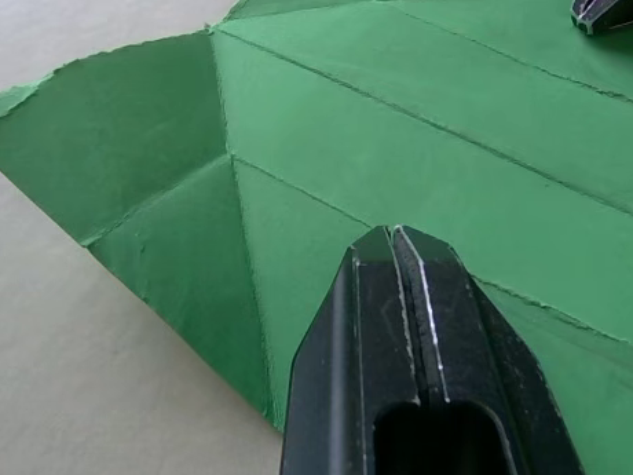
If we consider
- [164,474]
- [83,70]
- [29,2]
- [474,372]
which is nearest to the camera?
[474,372]

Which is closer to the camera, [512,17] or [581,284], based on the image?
[581,284]

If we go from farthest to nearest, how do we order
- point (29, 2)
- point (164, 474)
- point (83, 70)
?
point (29, 2), point (83, 70), point (164, 474)

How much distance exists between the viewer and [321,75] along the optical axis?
124 mm

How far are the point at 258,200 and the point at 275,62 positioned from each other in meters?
0.038

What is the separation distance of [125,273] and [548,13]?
12.3cm

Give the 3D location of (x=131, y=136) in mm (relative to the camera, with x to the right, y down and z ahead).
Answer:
(-37, -20, 109)

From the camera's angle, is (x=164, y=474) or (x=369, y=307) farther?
(x=164, y=474)

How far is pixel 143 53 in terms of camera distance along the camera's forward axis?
4.94 inches

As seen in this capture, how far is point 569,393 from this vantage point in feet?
0.282

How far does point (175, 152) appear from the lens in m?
0.111

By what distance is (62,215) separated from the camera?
0.336 ft

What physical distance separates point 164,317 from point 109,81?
55 millimetres

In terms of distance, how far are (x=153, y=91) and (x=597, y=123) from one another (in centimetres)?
9.9

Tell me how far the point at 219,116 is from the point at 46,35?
0.052 meters

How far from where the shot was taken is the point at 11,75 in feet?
0.406

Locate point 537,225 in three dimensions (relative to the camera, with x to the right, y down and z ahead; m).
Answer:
(0.044, -0.002, 0.105)

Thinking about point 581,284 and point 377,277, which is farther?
point 581,284

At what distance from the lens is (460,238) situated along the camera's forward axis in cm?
10.4

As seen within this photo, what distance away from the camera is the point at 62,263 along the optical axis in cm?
10.2

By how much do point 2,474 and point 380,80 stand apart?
0.339ft

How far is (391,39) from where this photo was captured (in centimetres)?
13.0

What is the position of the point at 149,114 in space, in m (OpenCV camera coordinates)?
(-0.035, -0.026, 0.114)
